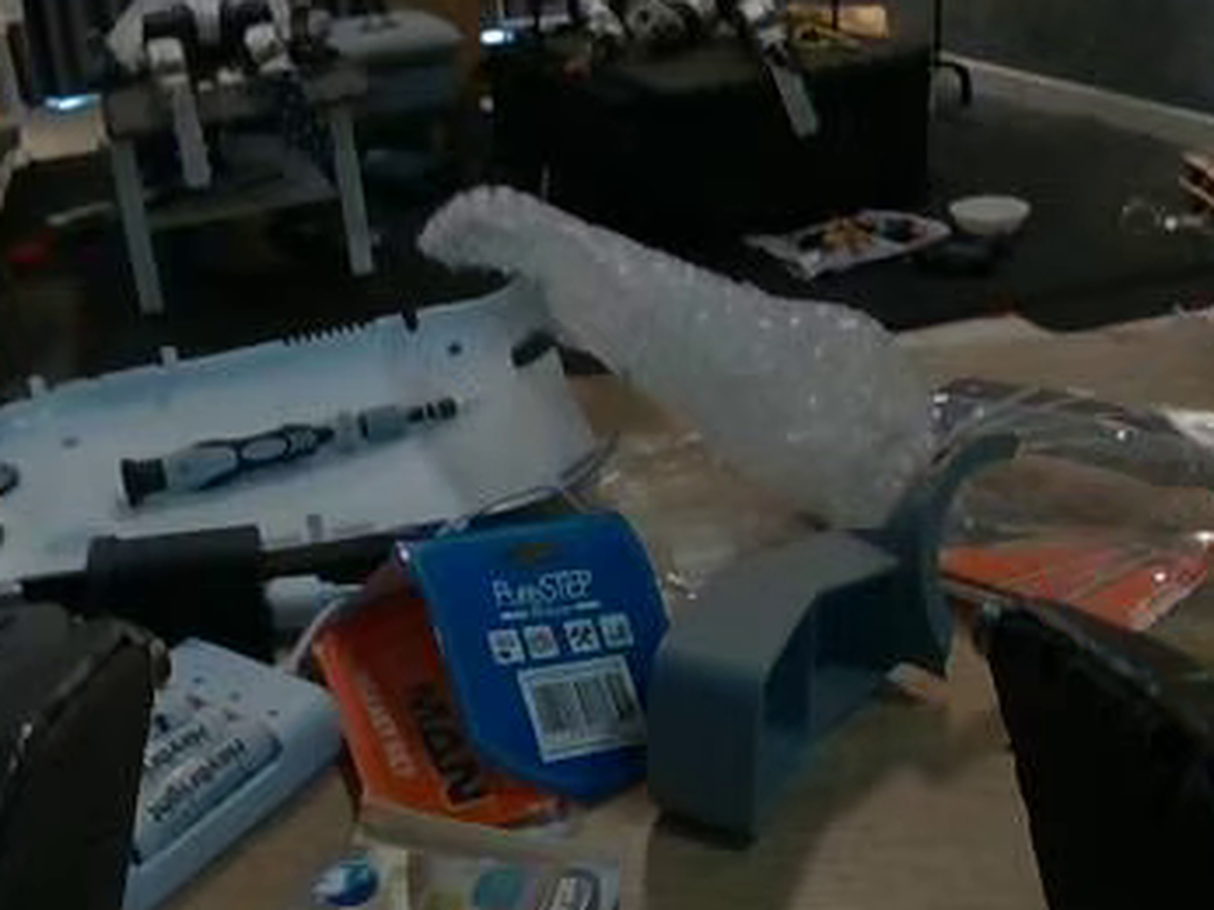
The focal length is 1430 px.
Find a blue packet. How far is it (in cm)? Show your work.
Pixel: (544, 607)
Opposite edges: (515, 526), (605, 795)
Apparent size = √((605 − 515)² + (795 − 526)²) = 284 px
Real size ≈ 8.5 cm
Depth = focal length × real size / apparent size = 1430 × 8.5 / 284 = 42.8 cm
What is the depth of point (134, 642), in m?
0.097
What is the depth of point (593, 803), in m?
0.385
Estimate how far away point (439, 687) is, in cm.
42.4
